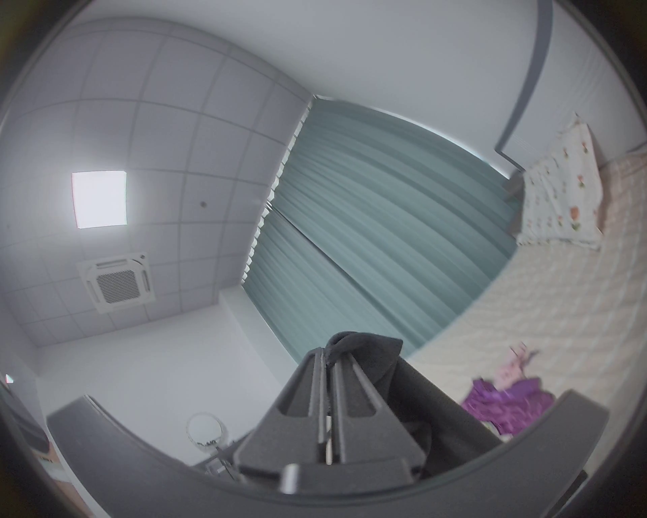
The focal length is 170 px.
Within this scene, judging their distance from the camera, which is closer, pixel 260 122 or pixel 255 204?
pixel 260 122

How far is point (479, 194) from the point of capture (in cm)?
103.5

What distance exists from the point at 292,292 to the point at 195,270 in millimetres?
1535

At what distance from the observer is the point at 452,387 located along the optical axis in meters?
0.51

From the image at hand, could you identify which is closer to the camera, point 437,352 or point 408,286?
point 437,352

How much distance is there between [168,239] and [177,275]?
63.8 cm

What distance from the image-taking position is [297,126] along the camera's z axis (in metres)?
1.93

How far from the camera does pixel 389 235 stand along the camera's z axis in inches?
59.55

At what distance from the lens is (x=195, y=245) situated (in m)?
2.04

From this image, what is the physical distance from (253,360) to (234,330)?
0.63 metres

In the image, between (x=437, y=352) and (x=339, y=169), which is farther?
(x=339, y=169)

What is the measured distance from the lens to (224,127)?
54.32 inches

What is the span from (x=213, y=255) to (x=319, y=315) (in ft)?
5.84

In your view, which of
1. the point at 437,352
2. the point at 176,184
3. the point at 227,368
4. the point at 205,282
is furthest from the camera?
the point at 205,282

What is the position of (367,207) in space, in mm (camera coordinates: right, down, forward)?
(422, -491, 1602)

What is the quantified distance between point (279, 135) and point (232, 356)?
3269 mm

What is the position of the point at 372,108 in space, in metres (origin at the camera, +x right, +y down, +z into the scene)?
(0.504, -1.523, 1.395)

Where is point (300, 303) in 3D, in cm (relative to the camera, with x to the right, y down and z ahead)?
(-29.6, 58.7, 229.6)

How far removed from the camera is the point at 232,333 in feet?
8.85

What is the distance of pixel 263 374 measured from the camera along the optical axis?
232.7 cm

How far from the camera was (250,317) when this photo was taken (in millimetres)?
2794

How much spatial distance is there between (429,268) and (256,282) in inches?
102.51

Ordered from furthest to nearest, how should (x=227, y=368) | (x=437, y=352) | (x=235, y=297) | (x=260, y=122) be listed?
(x=235, y=297)
(x=227, y=368)
(x=260, y=122)
(x=437, y=352)
